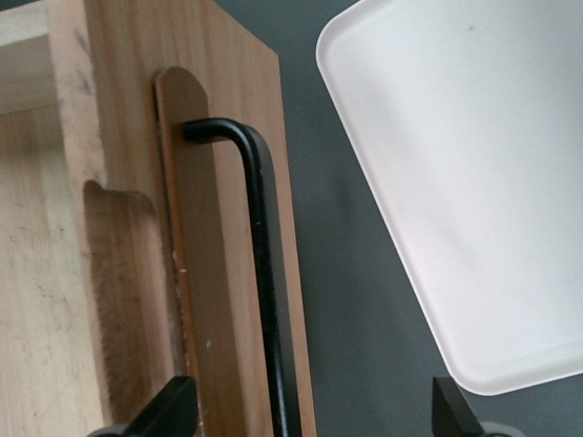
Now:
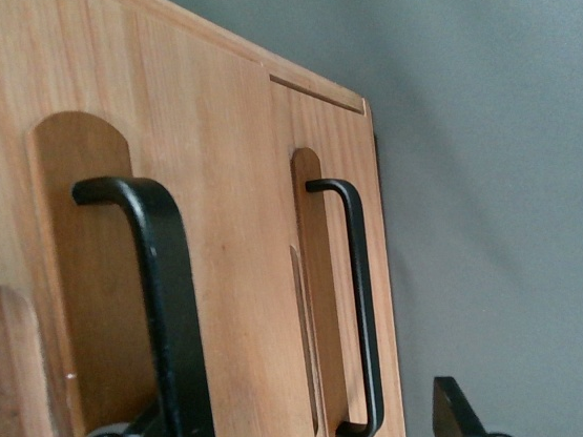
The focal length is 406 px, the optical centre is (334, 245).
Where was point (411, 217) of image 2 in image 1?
hidden
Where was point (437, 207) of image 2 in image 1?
hidden
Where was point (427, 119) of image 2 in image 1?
hidden
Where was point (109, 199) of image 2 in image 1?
on the gripper
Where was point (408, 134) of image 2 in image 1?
hidden
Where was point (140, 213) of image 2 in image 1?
moved
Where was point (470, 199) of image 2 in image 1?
hidden
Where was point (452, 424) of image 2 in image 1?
on the gripper
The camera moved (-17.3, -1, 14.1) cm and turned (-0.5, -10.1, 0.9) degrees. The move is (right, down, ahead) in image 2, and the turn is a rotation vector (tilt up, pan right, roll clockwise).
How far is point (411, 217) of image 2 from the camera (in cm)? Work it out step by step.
Match in image 1: hidden, so can't triangulate
Estimated depth ≈ 35.7 cm
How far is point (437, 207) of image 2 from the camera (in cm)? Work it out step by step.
Match in image 1: hidden, so can't triangulate
Estimated depth ≈ 34.6 cm
